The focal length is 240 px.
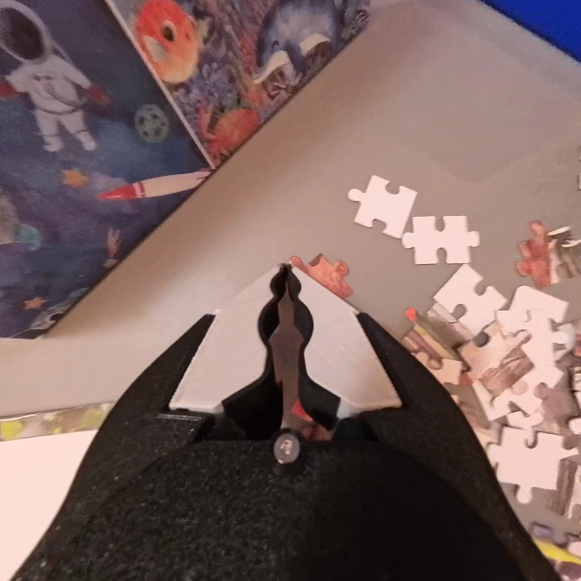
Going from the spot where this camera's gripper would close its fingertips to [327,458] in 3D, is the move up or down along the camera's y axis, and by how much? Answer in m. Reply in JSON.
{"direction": "down", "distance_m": 0.049}

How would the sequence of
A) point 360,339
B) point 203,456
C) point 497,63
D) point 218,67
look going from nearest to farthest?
1. point 203,456
2. point 360,339
3. point 218,67
4. point 497,63

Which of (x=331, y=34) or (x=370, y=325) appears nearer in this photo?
(x=370, y=325)

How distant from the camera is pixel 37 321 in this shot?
0.140 meters

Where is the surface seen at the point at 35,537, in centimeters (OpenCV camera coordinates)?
(-14.2, 13.7, 13.6)

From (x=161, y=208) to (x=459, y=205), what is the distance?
18.8cm

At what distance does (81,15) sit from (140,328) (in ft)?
0.444

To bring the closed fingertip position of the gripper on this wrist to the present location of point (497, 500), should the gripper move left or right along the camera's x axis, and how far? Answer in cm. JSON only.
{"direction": "right", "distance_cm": 4.0}

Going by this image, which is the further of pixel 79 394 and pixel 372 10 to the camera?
pixel 372 10

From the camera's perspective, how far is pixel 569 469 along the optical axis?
0.140m

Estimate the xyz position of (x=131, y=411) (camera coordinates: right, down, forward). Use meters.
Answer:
(-0.040, 0.031, 0.062)

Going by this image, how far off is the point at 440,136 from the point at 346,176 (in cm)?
6.9

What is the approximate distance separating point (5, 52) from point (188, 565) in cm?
14.3

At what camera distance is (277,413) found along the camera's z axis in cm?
14.4

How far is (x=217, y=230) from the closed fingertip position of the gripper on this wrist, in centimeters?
5.2

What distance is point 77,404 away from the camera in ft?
0.471

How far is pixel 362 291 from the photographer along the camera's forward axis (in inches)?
5.94

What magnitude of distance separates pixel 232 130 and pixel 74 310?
0.483 feet

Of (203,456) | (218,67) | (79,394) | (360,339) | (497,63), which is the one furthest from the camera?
(497,63)

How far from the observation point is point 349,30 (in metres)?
0.164

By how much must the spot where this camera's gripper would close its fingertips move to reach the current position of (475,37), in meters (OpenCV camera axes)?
(0.127, -0.159, 0.015)

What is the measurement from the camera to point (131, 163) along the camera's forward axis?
0.405 ft

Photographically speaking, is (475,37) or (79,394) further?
(475,37)

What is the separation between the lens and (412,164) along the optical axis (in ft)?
0.521

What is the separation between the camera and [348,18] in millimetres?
159

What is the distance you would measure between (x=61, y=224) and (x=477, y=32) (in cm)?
28.5

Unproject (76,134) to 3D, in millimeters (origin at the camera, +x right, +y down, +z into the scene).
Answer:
(-89, -65, 101)
